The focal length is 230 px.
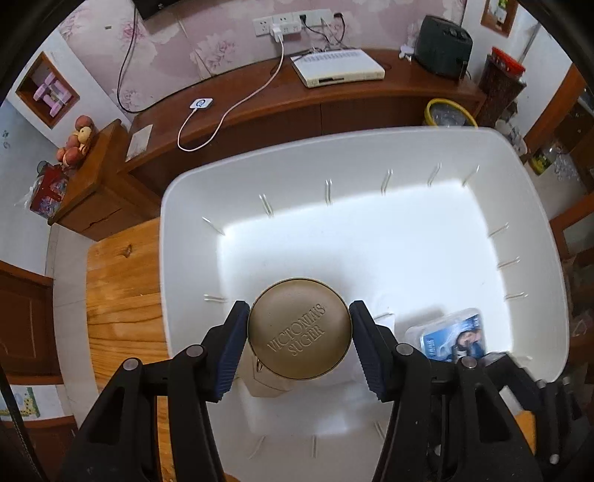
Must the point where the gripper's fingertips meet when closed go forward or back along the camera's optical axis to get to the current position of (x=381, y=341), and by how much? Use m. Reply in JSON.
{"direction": "back", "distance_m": 0.049}

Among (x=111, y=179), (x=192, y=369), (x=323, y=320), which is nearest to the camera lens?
(x=192, y=369)

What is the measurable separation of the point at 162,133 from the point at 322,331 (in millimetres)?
911

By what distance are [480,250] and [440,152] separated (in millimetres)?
109

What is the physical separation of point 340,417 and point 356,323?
123mm

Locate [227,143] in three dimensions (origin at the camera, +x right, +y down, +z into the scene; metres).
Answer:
(-0.261, -0.387, 0.751)

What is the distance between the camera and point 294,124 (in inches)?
29.23

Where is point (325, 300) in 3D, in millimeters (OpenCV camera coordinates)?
(13, 24, 105)

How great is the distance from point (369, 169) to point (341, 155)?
0.113ft

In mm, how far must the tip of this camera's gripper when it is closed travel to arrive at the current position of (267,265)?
76

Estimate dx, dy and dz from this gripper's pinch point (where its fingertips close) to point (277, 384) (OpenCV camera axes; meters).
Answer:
(-0.014, 0.066, 0.016)

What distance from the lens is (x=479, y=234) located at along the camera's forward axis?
0.184m

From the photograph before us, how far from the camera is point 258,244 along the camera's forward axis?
0.205 m

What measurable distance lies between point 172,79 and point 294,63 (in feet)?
1.795

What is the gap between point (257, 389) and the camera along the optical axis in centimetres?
14.7

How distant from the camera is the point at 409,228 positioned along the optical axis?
7.66 inches

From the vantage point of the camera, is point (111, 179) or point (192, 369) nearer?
point (192, 369)

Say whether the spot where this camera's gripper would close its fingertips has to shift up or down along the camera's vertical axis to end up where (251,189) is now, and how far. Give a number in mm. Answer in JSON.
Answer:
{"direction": "up", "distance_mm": 80}

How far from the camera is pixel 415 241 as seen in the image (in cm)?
19.1

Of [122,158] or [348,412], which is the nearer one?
[348,412]

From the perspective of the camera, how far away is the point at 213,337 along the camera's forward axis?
8.5 cm

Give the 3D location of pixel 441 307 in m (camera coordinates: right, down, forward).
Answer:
(0.130, 0.053, 0.171)

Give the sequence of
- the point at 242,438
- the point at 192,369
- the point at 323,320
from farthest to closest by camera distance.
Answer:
the point at 242,438 > the point at 323,320 > the point at 192,369

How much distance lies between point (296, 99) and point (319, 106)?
94 millimetres

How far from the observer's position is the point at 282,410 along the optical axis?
0.523 ft

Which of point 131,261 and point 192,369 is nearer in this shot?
point 192,369

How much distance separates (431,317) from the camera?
0.558 ft
